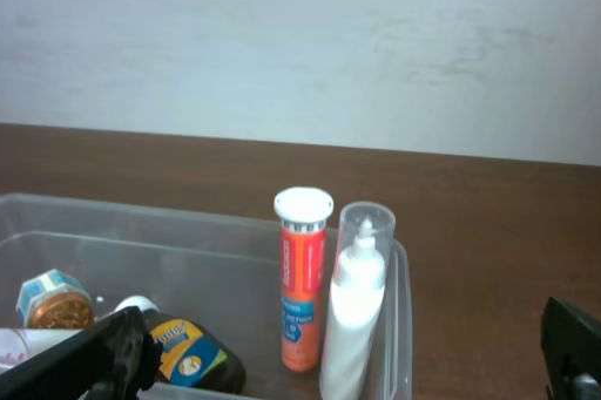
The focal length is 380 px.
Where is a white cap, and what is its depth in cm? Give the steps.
Pixel: (304, 204)
Edges: (275, 205), (332, 205)
Span in pixels = 332 - 275 = 57 px
True span: about 3.3 cm
Distance = focal length * true span / span in pixels = 380 * 3.3 / 57 = 22.0 cm
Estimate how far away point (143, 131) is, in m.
0.657
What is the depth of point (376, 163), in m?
0.578
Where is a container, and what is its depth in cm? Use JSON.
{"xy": [169, 255], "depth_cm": 30.0}
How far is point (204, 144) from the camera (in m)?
0.620
